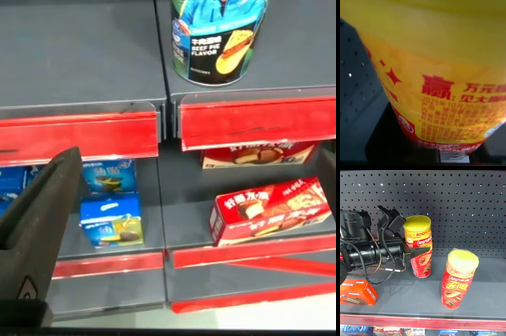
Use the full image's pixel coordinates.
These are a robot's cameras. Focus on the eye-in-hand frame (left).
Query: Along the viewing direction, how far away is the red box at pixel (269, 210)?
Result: The camera is 51.8 centimeters from the red box at pixel (269, 210).
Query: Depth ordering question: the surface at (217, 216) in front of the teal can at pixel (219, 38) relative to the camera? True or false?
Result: false
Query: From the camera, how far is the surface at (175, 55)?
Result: Roughly 24.6 centimeters from the viewpoint.
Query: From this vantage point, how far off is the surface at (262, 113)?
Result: 24.8 centimeters or so.
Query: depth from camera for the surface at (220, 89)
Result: Estimated at 24.4 centimeters.
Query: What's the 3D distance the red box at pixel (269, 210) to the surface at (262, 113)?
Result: Around 31.0 centimeters, point to point.
